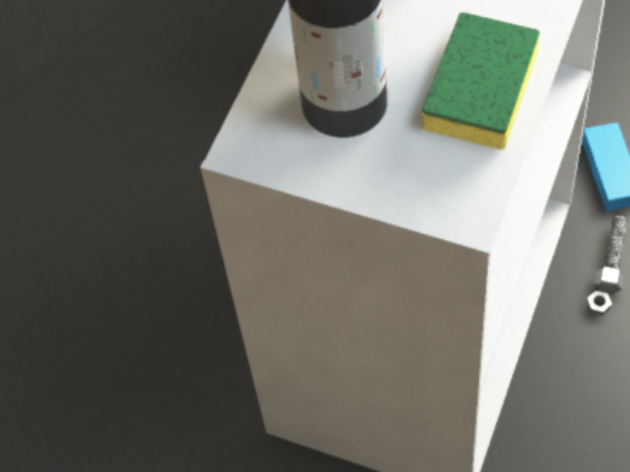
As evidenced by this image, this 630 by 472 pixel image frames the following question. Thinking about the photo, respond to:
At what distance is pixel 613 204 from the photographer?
5.934 feet

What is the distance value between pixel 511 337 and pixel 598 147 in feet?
0.984

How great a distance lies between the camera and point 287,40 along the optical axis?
1.256 meters

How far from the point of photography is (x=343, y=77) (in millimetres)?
1122

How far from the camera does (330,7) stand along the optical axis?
104.7 cm

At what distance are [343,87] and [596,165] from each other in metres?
0.776

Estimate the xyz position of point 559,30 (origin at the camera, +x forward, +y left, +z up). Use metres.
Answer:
(1.241, -0.221, 0.186)

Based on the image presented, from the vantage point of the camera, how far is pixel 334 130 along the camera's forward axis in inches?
46.79

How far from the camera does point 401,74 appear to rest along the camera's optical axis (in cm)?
122.8

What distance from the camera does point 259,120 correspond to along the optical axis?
1213 mm

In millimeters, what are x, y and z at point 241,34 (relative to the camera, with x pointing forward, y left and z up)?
(2014, 108, 293)

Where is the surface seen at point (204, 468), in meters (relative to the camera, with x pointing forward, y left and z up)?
(1.680, 0.133, -0.278)

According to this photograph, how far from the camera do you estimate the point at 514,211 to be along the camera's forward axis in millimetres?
1486

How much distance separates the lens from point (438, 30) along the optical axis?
1250 millimetres

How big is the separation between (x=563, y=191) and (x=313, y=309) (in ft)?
1.877
